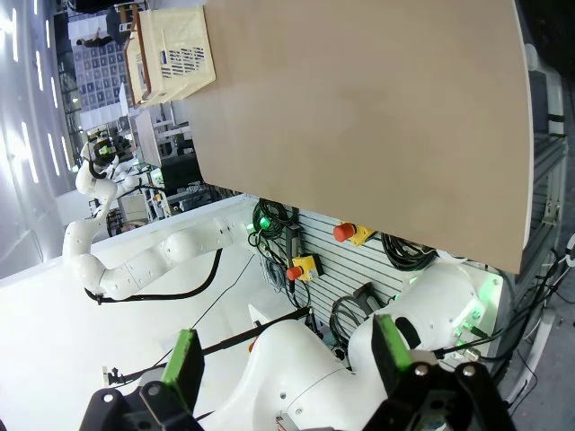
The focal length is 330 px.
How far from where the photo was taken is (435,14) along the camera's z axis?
1.096 ft

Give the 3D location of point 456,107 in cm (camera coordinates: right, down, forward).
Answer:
(23.1, -15.7, 37.2)

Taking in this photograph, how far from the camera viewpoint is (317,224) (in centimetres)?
94.3

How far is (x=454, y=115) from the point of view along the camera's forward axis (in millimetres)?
381

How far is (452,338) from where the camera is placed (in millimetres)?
524

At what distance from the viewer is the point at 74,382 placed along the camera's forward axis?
124.3 cm

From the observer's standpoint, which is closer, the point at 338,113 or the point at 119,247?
the point at 338,113

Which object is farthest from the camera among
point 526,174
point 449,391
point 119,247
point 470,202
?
point 119,247

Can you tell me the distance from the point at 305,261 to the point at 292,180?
318mm

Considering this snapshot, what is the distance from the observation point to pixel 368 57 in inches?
17.68

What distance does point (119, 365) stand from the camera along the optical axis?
136.9cm

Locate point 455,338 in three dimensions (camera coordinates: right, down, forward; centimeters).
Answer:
(32.8, 21.4, 53.6)

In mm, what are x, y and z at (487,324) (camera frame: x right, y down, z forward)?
(393, 190, 524)

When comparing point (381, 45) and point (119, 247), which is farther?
point (119, 247)

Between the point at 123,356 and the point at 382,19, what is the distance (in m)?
1.65

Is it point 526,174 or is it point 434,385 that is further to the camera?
point 526,174

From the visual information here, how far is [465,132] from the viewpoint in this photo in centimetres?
37.4

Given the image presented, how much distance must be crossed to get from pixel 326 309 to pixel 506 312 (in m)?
0.65

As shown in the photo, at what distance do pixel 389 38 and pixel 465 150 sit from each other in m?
0.20

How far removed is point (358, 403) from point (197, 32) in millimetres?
944

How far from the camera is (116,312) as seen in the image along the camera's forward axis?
54.30 inches

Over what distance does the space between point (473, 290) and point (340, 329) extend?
55.2cm

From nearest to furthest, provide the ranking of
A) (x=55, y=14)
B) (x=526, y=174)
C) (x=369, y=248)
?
(x=526, y=174), (x=369, y=248), (x=55, y=14)
